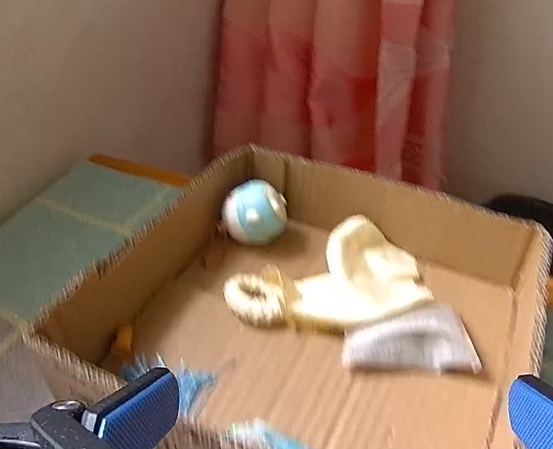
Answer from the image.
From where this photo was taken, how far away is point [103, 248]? 16.8 inches
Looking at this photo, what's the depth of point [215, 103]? 33.1 inches
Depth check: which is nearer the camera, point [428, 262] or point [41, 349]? point [41, 349]
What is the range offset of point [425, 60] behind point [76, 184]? 11.6 inches
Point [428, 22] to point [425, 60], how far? 2.6 inches
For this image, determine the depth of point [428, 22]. 30.1 inches
